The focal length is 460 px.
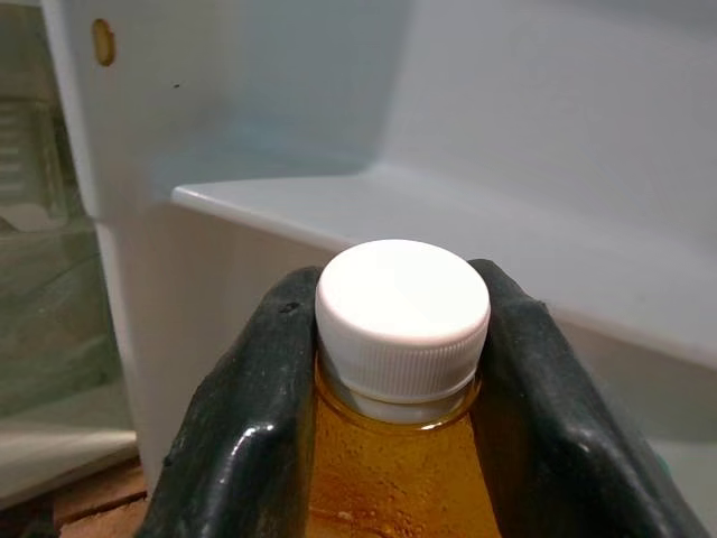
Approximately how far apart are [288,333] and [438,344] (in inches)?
0.88

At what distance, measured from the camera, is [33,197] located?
1.178 feet

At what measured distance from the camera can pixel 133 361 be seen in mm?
230

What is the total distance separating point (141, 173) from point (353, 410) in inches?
5.44

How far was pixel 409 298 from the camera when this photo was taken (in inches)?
2.79

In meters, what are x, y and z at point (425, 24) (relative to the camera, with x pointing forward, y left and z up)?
(0.164, -0.025, 0.089)

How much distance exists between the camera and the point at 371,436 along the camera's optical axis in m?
0.074

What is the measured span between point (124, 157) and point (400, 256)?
12.9cm

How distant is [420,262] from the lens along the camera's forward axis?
79 millimetres

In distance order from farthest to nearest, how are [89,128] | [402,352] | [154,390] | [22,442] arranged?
1. [22,442]
2. [154,390]
3. [89,128]
4. [402,352]

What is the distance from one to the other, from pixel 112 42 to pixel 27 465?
43.3 centimetres

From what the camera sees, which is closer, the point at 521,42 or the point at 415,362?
the point at 415,362

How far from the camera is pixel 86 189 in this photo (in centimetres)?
16.4

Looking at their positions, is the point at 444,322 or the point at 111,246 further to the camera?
the point at 111,246

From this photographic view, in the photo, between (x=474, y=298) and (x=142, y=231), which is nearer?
(x=474, y=298)

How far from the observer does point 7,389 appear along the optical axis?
1.481 feet

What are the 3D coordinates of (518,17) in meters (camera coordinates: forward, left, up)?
(0.155, -0.056, 0.087)

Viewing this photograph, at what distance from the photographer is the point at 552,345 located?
0.211ft

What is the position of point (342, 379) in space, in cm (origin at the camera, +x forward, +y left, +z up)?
(7.1, 0.2, -1.8)

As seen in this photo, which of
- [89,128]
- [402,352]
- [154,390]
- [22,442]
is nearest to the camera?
[402,352]

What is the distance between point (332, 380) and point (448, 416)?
20 millimetres

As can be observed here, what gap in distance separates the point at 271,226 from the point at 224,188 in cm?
2.8

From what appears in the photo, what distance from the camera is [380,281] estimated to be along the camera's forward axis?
7.4 cm
